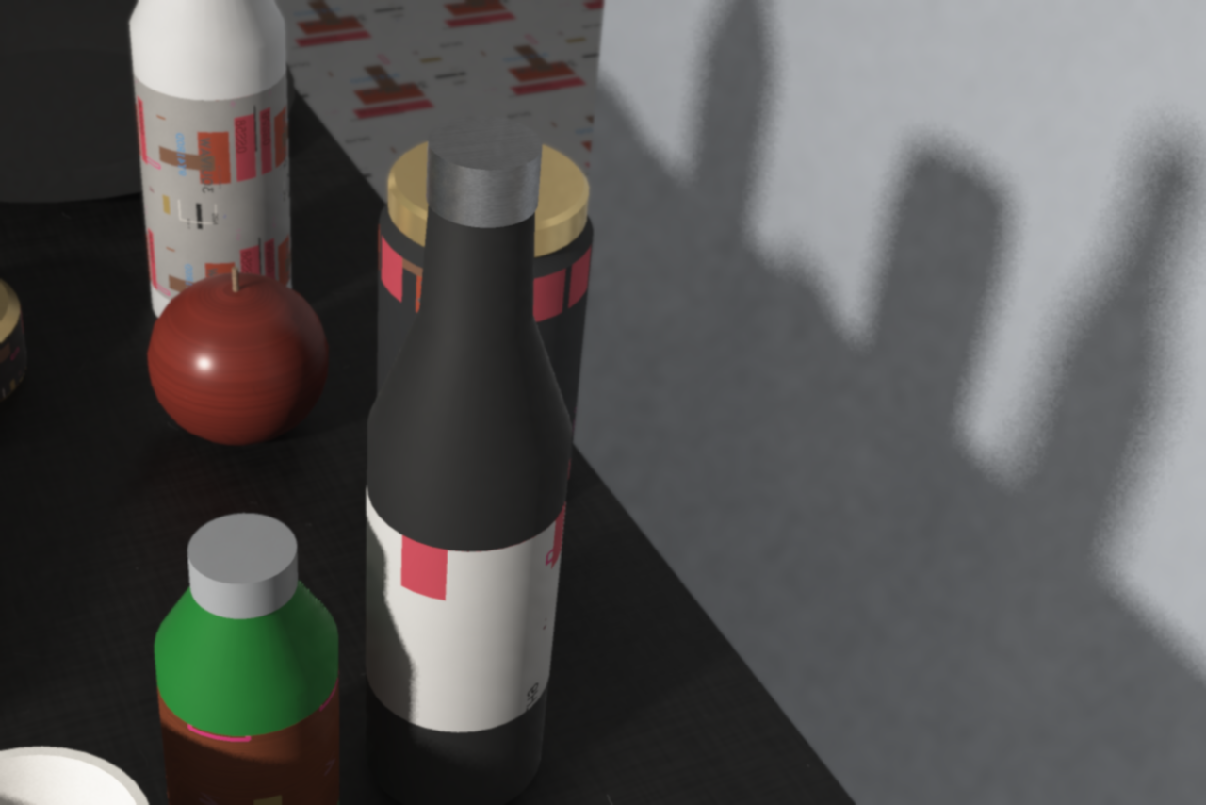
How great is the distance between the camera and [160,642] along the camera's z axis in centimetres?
49.1

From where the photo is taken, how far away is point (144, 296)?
2.577 ft

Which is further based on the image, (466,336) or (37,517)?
(37,517)

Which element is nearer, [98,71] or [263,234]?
[263,234]

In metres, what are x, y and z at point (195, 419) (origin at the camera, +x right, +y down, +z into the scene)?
(-0.161, 0.007, 0.673)

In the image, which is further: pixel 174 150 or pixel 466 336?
pixel 174 150

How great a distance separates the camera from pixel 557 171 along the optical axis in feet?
2.071

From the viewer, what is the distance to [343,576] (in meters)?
0.645

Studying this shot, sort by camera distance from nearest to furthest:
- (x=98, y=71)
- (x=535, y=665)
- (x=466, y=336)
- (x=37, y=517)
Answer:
(x=466, y=336), (x=535, y=665), (x=37, y=517), (x=98, y=71)

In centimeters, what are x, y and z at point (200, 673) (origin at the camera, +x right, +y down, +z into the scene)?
(-11.3, 7.6, 47.8)

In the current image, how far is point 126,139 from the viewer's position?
0.894m

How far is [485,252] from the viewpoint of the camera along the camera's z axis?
44.9 centimetres

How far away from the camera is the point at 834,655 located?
46.51 inches

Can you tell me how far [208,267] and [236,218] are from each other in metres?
0.027

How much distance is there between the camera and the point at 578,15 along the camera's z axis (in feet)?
10.626

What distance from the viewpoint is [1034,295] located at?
3.000ft

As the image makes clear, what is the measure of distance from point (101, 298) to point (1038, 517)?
1.691ft

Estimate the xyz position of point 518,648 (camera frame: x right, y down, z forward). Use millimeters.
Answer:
(-26, 75, 522)

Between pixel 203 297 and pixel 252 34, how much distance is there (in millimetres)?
110

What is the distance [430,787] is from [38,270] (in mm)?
371

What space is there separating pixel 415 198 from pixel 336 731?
0.637ft

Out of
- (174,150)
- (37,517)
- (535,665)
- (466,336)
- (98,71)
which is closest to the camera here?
(466,336)

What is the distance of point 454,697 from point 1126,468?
0.478 meters
